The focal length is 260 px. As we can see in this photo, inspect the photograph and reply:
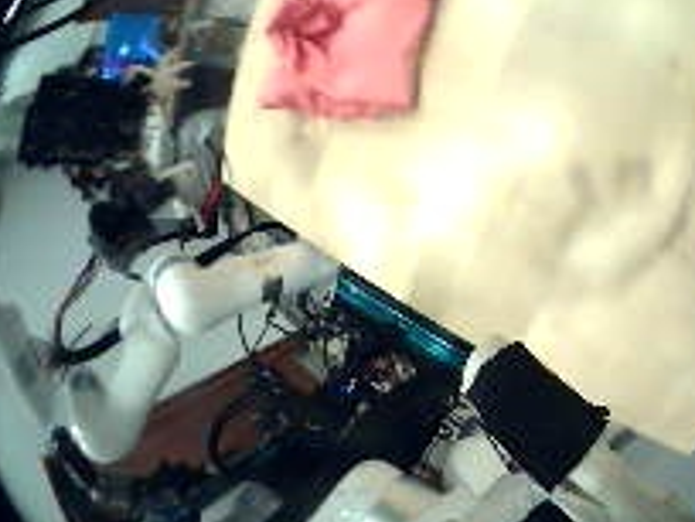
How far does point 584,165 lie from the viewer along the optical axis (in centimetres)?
18.4

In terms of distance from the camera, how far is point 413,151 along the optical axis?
32.3 centimetres

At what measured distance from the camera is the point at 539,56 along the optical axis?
17.9cm

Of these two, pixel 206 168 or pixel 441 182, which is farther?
pixel 206 168

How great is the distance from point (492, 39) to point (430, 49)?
83 millimetres

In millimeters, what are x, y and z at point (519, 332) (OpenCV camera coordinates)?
(217, 97, 278)

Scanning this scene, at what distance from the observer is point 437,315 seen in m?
0.360

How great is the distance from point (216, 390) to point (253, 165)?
57.05 inches

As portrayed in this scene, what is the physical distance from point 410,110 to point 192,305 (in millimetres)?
411

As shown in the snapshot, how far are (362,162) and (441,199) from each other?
144 millimetres

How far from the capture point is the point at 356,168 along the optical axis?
1.309 feet

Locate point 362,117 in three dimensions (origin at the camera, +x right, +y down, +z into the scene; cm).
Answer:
(1.5, -21.0, 35.0)

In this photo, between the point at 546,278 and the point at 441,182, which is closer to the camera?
the point at 546,278

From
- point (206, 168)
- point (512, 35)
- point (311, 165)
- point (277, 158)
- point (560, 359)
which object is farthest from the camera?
point (206, 168)

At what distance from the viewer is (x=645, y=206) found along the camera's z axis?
0.144 meters

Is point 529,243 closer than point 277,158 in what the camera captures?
Yes

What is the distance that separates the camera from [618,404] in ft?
0.620

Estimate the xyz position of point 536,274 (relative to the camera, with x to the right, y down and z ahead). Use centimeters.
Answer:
(21.9, 1.8, 24.8)

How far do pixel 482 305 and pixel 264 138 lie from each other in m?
0.567

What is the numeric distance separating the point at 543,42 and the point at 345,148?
32.0 cm

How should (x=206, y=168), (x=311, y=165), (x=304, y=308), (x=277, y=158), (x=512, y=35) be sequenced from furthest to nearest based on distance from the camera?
(x=206, y=168), (x=304, y=308), (x=277, y=158), (x=311, y=165), (x=512, y=35)

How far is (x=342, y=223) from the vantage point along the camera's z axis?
44.9 cm

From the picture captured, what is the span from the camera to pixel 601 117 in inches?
6.13
